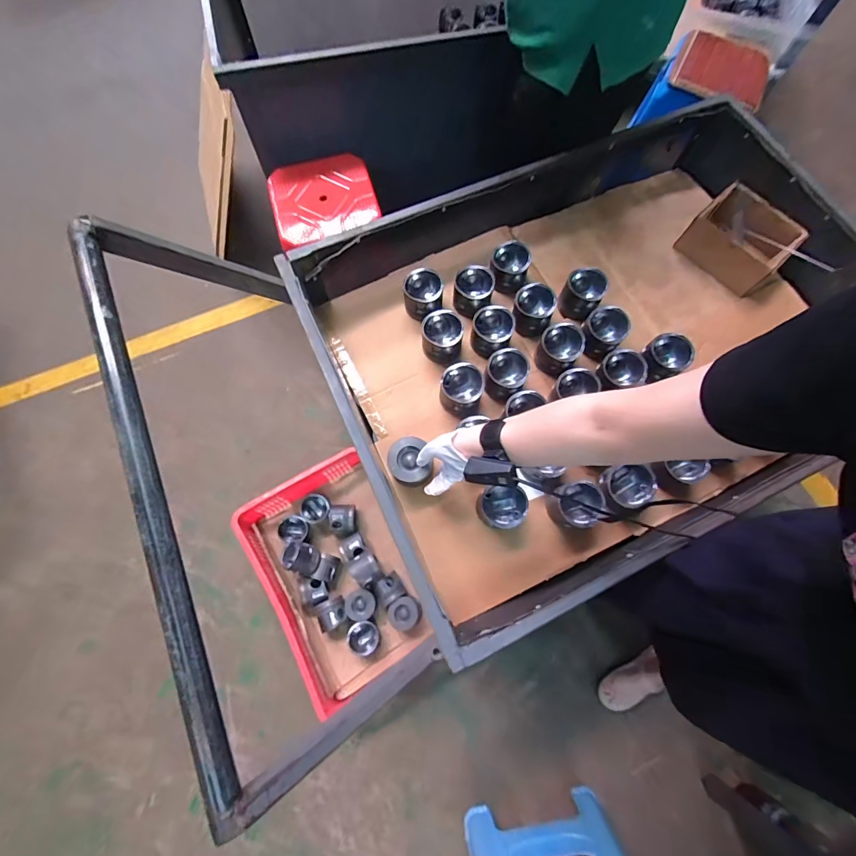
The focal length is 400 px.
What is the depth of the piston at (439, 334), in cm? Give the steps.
Opposite edges: (443, 309), (443, 366)
True size ≈ 12.3 cm
Apparent size = 366 - 309 = 57 px
Depth = focal length · true size / apparent size = 400 · 12.3 / 57 = 86.3 cm
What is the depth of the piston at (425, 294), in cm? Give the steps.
Opposite edges: (420, 268), (420, 321)
True size ≈ 11.8 cm
Apparent size = 321 - 268 = 53 px
Depth = focal length · true size / apparent size = 400 · 11.8 / 53 = 89.1 cm
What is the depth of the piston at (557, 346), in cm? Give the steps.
Opposite edges: (556, 323), (556, 377)
True size ≈ 11.5 cm
Apparent size = 377 - 323 = 54 px
Depth = focal length · true size / apparent size = 400 · 11.5 / 54 = 85.2 cm
